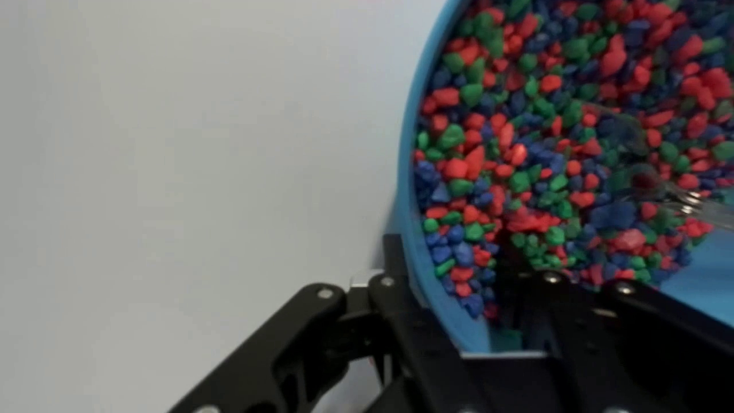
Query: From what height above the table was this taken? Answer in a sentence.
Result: The camera is at 173 mm.
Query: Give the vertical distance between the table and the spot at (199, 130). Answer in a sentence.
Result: Its height is 0 mm.
